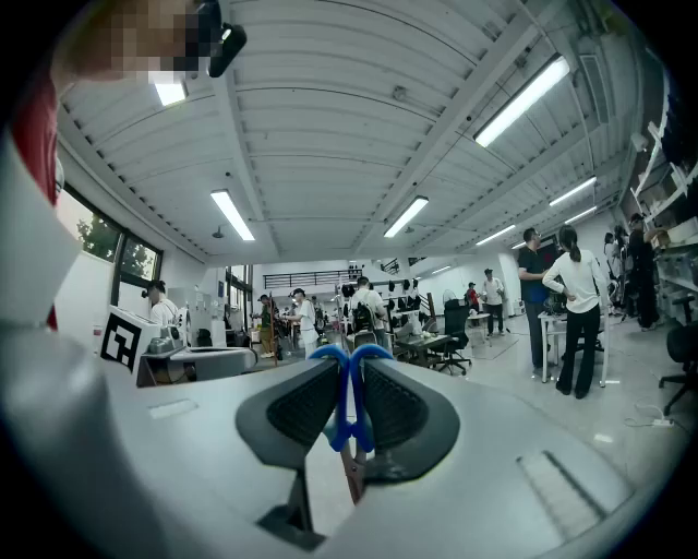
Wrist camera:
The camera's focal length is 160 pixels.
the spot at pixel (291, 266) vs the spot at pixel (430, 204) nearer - The spot at pixel (430, 204)
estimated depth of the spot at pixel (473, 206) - 2.57 m
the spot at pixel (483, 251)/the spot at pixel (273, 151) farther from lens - The spot at pixel (483, 251)
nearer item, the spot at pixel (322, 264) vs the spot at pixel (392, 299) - The spot at pixel (392, 299)
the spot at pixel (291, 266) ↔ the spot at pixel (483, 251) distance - 5.46 m
